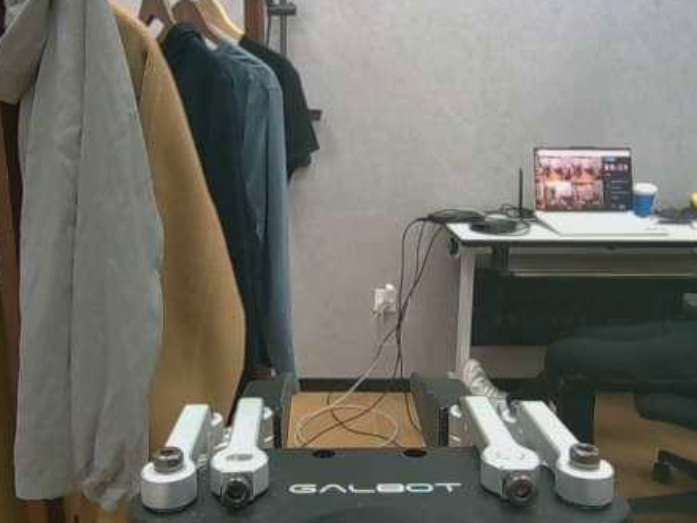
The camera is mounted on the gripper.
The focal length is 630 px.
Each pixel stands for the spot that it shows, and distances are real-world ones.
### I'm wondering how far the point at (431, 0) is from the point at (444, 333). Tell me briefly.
Just about 4.1 ft.

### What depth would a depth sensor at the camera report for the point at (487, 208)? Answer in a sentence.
I'd say 7.9 ft.

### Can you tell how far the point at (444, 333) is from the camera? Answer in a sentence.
It's 8.2 ft away.

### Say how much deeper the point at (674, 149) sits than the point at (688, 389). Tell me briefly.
Around 2.9 ft deeper.

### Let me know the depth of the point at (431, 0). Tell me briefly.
Depth: 7.3 ft.

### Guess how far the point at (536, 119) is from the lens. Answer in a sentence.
It's 7.7 ft away.

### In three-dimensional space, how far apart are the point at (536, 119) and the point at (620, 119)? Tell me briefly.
About 1.0 ft.

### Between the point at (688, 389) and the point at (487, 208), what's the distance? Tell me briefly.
Estimated: 3.5 ft.

